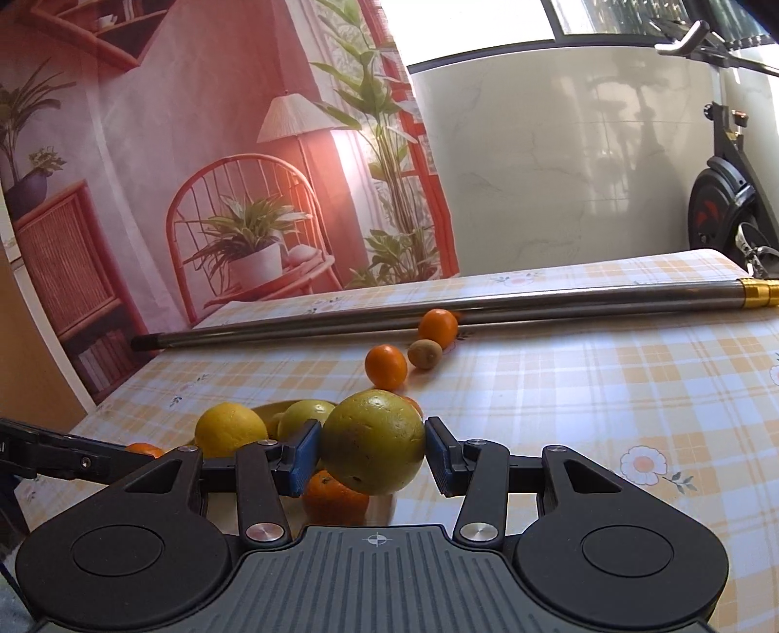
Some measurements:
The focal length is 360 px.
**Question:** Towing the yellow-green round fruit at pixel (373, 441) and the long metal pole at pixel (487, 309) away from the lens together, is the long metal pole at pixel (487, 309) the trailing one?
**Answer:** No.

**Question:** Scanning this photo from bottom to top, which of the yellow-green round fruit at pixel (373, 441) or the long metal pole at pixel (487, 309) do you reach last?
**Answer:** The long metal pole.

